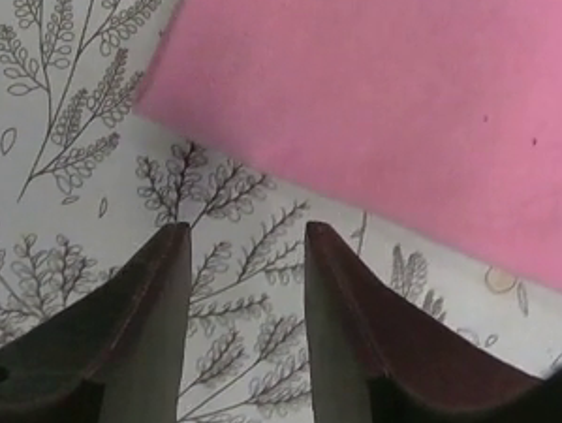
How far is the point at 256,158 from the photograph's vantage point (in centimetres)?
17.9

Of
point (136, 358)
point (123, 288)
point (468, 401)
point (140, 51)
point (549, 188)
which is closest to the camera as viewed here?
point (468, 401)

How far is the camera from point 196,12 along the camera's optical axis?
0.16 meters

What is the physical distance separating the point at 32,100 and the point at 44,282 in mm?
45

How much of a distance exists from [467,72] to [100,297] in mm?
112

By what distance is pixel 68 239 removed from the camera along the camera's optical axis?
0.18m

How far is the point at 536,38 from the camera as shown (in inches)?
6.97

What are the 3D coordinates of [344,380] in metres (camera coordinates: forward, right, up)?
(0.085, 0.007, -0.019)

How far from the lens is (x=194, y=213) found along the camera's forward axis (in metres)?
0.18

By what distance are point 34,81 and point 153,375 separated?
9.5 cm

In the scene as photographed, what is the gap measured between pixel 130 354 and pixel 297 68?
10.2 cm

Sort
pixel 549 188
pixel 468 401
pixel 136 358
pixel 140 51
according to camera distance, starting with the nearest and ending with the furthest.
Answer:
pixel 468 401 → pixel 136 358 → pixel 140 51 → pixel 549 188

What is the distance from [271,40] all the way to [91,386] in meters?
0.11

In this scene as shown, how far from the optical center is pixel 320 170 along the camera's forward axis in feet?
0.59

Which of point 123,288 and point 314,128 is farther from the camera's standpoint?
point 314,128

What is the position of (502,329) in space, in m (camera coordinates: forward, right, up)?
(0.207, 0.060, -0.032)

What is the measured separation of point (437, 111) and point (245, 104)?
47mm

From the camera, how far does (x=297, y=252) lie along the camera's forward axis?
0.19 metres

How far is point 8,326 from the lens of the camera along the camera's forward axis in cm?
18.4

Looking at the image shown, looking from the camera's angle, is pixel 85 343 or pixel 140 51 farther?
pixel 140 51

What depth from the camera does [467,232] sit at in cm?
18.8

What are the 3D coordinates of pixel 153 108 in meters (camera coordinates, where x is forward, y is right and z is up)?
(0.172, -0.030, 0.024)

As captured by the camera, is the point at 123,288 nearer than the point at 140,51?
Yes
